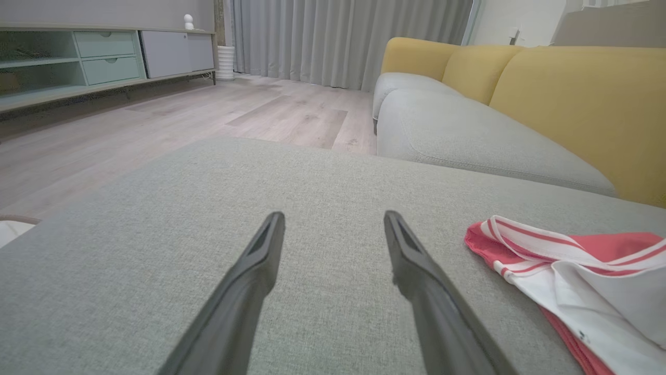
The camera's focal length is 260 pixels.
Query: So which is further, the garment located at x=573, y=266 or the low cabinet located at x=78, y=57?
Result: low cabinet
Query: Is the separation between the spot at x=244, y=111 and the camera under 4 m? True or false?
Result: True
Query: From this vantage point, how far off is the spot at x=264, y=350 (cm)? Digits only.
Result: 16.0
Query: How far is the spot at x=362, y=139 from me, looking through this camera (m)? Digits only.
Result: 1.705
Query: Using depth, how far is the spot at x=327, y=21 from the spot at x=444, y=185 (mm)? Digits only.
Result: 3661
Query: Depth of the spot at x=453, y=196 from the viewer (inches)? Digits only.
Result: 13.1
